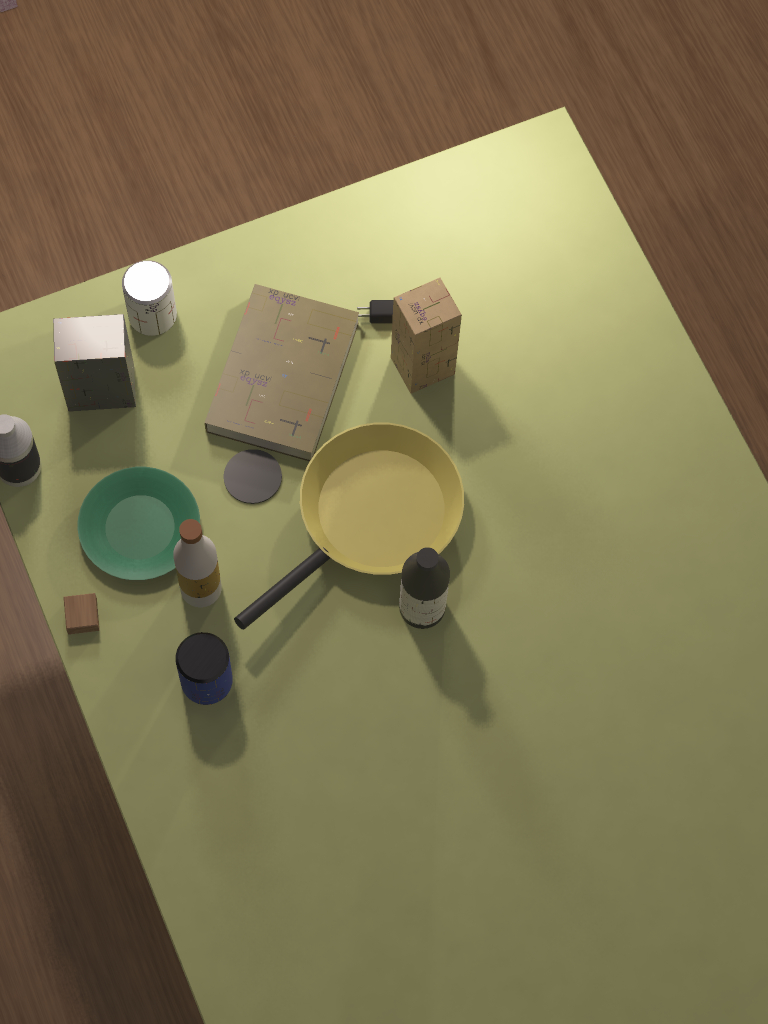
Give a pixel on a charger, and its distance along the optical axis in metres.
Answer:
(379, 311), 3.194 metres

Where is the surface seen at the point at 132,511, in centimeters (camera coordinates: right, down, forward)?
(-36.9, -0.1, 308.9)

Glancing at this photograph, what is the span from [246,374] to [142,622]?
40.7 centimetres

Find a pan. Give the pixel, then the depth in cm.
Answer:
[372, 504], 310.1 cm

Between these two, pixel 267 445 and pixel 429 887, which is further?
pixel 267 445

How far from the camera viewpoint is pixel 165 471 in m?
3.095

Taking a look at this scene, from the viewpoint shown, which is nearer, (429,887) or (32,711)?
(429,887)

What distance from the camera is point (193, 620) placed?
303.2cm

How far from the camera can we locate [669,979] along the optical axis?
2.853m

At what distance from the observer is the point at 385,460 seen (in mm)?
3128

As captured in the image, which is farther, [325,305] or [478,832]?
[325,305]

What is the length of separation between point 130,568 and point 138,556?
25 millimetres

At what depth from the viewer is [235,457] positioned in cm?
312.5

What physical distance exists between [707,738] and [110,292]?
1.125 meters

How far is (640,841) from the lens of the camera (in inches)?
115.08

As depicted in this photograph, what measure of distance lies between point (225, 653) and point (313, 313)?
0.582 metres

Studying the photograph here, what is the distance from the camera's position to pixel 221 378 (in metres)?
3.139

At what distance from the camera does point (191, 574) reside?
291.4 cm

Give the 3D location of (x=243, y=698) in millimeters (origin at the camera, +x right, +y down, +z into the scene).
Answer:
(-200, 265, 2990)
